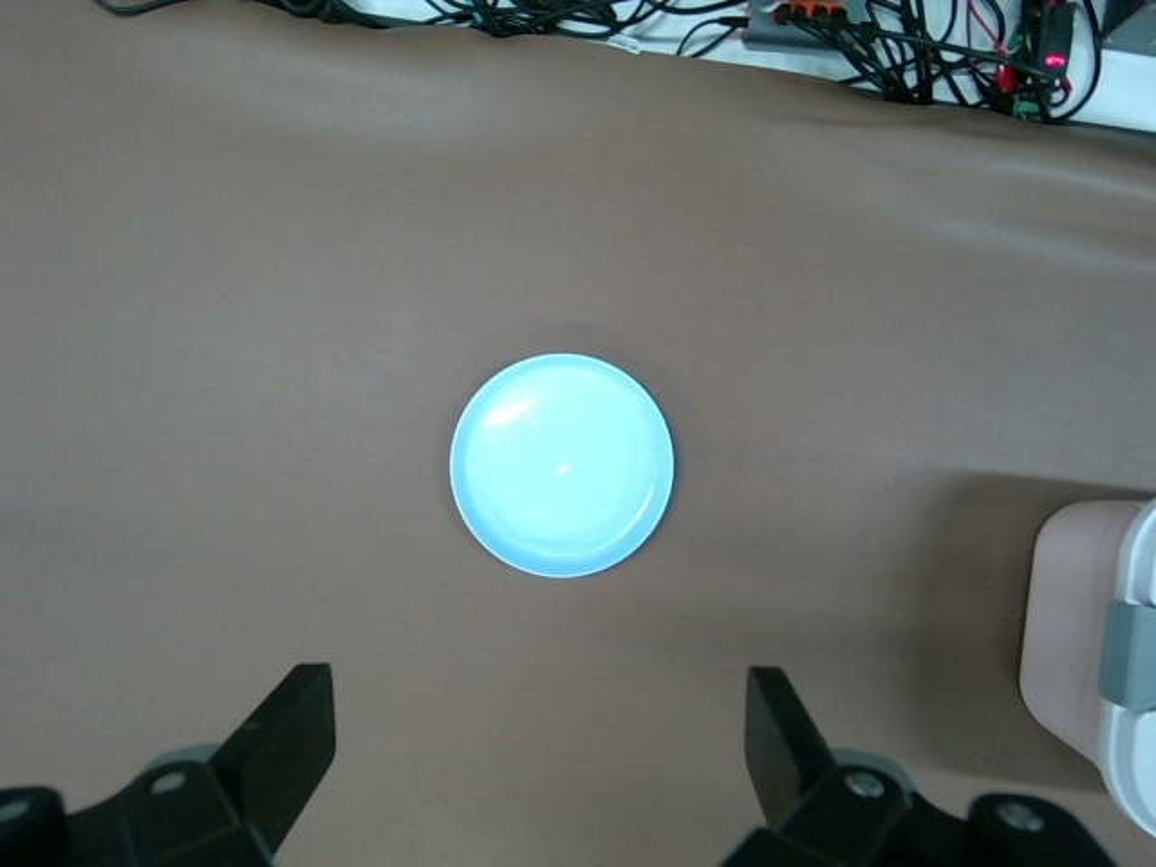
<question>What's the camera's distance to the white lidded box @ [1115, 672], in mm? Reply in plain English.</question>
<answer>Looks like 446mm.</answer>
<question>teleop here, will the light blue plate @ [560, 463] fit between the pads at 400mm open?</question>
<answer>yes</answer>
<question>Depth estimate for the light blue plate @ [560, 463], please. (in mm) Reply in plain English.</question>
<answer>Depth: 596mm.</answer>
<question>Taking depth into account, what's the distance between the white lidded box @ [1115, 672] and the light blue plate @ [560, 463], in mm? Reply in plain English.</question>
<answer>My estimate is 412mm.</answer>
